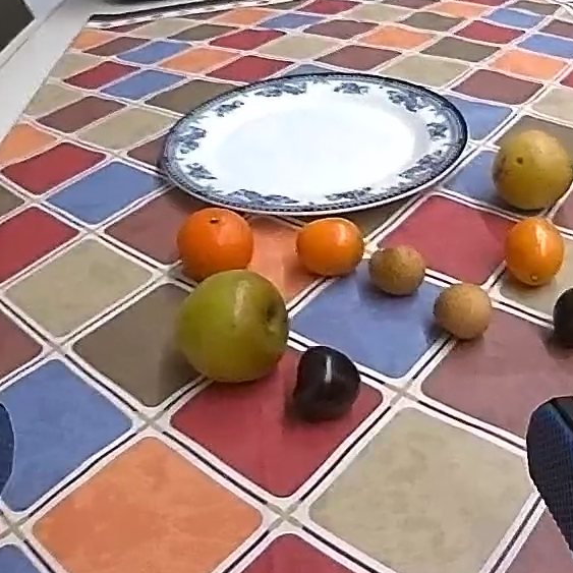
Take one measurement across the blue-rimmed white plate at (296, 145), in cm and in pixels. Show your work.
Actual size ≈ 21.5 cm
Opposite edges: (162, 153), (467, 133)
Apparent size = √((467 − 162)² + (153 − 133)²) = 306 px
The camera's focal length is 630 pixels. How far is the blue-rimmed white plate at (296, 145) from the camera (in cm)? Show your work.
Depth = focal length × actual size ÷ apparent size = 630 × 21.5 ÷ 306 = 44.3 cm
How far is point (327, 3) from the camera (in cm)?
79.7
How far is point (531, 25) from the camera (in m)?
0.670
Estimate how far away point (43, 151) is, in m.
0.501
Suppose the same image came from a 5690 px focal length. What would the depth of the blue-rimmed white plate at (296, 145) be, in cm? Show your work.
Depth = focal length × actual size ÷ apparent size = 5690 × 21.5 ÷ 306 = 399.8 cm
